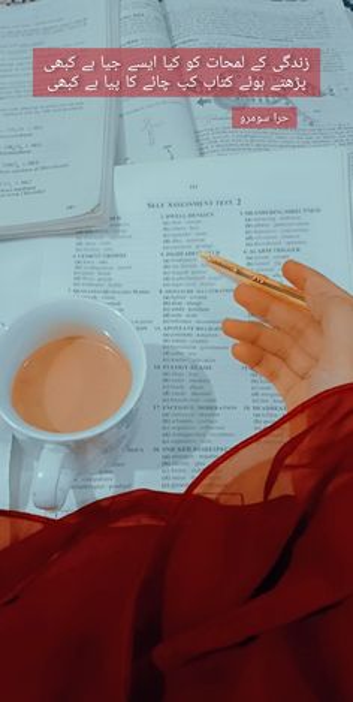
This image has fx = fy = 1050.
1. Distance of the cup handle from camera < 30 cm? (Y/N)
N
2. the depth at the spot at (17, 208) in centimetres?
Approx. 79.0 cm
3. Does the spot at (3, 101) lie beyond 100 cm of the camera? (Y/N)
N
4. Is the spot at (111, 581) further away from the camera than the spot at (210, 273)? (Y/N)
N
5. Find the real distance, not the image one, between the cup handle at (51, 478) and the spot at (210, 273). Answer in centimetres.
Approx. 21.8 cm
6. Between the spot at (3, 101) and the spot at (17, 208), what's the distance in centimetres?
Approx. 10.9 cm
